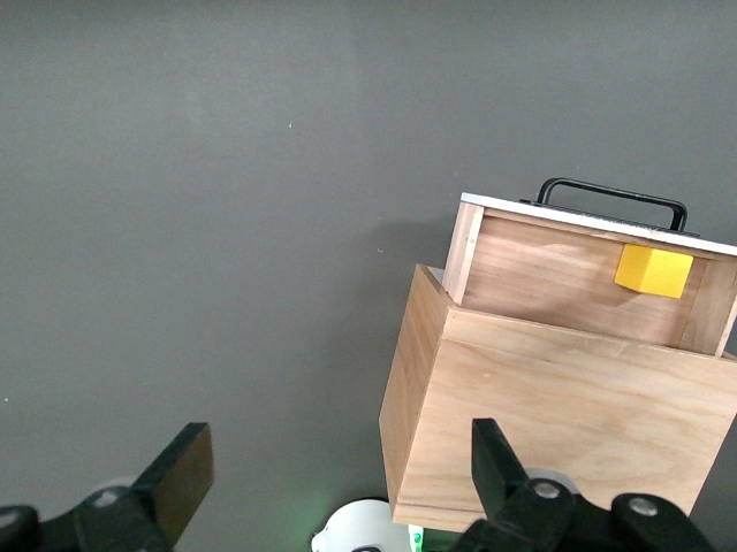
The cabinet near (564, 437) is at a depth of 476 millimetres.
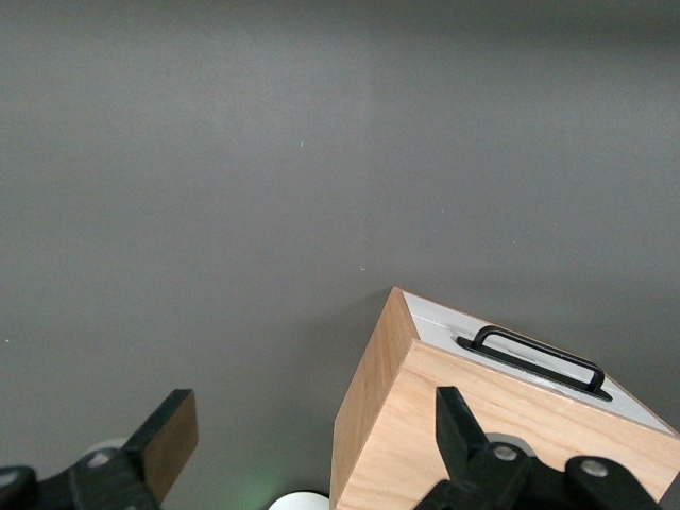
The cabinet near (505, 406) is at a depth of 448 millimetres.
